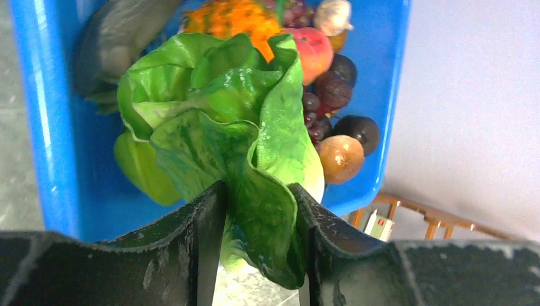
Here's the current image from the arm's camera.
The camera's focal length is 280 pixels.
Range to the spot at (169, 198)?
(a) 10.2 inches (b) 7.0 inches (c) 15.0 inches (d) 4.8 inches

(a)

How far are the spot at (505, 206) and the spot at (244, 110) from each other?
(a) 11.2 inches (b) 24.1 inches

(b)

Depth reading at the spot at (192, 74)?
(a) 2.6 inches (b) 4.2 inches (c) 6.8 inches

(c)

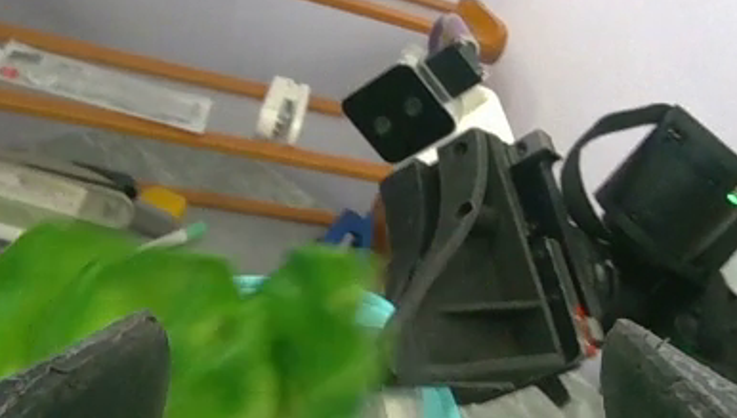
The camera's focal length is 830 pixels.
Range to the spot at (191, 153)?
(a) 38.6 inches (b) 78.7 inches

(a)

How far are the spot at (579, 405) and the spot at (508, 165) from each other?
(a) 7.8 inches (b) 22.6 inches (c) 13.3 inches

(b)

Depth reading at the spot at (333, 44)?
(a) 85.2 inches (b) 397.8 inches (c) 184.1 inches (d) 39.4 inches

(d)

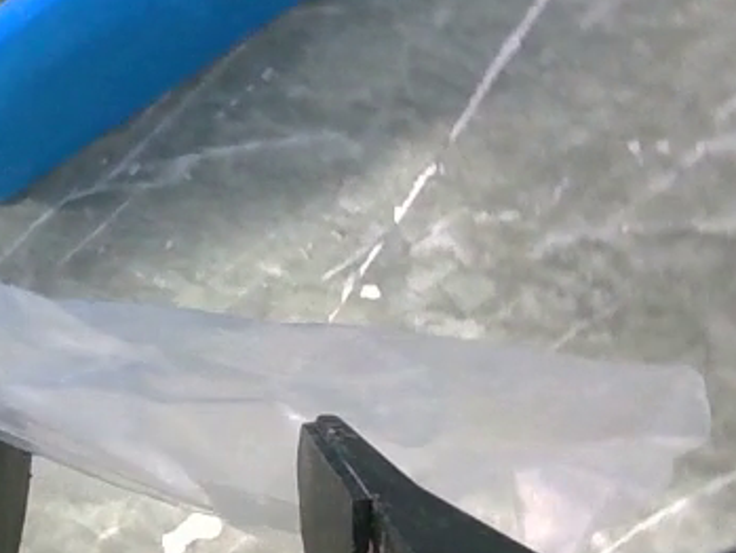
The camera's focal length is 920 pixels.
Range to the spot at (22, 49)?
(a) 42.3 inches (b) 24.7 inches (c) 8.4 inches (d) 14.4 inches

(d)

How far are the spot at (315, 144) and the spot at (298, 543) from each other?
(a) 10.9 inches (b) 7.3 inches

(b)

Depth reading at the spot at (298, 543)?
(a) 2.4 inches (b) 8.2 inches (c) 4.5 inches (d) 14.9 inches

(d)

